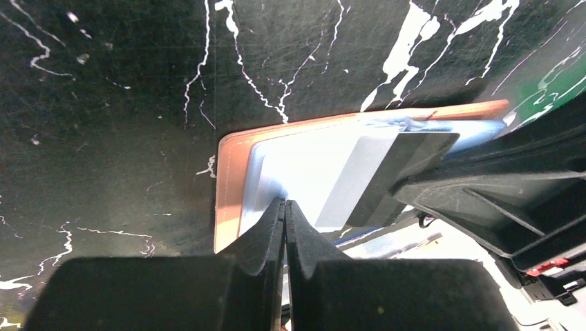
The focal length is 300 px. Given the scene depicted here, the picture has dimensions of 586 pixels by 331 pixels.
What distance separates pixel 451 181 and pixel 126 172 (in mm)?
150

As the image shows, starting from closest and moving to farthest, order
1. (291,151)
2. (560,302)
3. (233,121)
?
(233,121), (291,151), (560,302)

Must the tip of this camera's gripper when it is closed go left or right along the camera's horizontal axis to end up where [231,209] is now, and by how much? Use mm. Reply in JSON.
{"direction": "left", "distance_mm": 25}

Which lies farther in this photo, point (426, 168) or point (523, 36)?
point (426, 168)

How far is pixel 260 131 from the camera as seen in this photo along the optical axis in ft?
0.359

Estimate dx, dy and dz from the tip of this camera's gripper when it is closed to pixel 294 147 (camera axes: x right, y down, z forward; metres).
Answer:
(0.005, -0.026, -0.027)

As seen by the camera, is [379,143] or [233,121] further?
[379,143]

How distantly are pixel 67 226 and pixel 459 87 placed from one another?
17.9 cm

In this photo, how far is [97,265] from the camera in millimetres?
33

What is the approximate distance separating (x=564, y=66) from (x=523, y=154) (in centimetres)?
7.2

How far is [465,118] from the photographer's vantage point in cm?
16.4

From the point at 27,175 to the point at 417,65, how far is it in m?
0.134

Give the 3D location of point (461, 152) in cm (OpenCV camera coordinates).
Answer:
(9.6, -0.9, 16.4)

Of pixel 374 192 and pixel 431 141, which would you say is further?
pixel 374 192

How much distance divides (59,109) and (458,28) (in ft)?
0.411

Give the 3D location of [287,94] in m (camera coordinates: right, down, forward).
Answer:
(0.000, -0.025, 0.098)

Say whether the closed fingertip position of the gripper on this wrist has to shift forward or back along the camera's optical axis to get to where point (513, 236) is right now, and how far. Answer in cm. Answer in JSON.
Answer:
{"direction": "forward", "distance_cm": 2.1}

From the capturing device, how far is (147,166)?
101mm

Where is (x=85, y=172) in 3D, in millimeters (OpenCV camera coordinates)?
(-63, 1, 92)

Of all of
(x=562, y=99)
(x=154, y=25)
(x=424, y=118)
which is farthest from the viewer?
(x=562, y=99)

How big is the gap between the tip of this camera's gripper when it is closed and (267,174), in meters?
0.025

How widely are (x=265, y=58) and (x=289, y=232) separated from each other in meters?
0.054

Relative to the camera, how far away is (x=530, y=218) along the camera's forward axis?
6.36 inches

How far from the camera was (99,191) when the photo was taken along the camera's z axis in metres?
0.102

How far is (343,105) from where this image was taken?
0.117 m

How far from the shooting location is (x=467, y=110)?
160mm

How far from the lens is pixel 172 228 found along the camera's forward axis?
149mm
